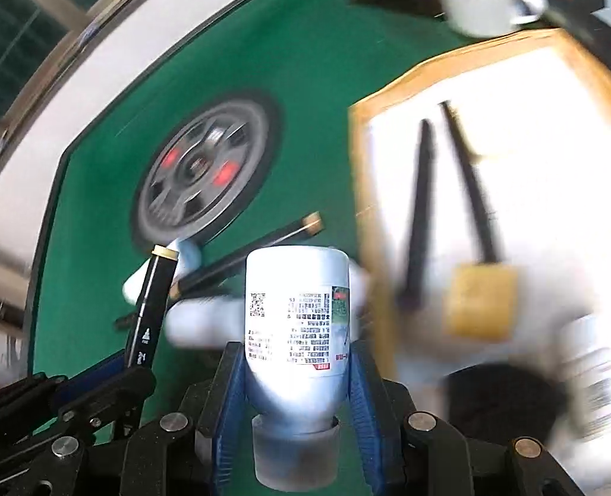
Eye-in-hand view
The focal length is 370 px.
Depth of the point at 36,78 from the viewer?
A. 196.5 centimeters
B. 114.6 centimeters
B. 114.6 centimeters
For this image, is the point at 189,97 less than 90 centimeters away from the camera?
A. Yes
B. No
A. Yes
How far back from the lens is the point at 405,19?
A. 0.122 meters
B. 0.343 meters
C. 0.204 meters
B. 0.343 meters
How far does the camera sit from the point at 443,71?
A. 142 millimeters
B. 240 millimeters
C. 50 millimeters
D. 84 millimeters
B. 240 millimeters
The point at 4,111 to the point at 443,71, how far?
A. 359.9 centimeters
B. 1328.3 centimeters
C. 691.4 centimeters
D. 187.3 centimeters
D. 187.3 centimeters
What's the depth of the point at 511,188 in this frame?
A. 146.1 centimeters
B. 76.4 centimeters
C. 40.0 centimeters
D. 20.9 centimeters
D. 20.9 centimeters
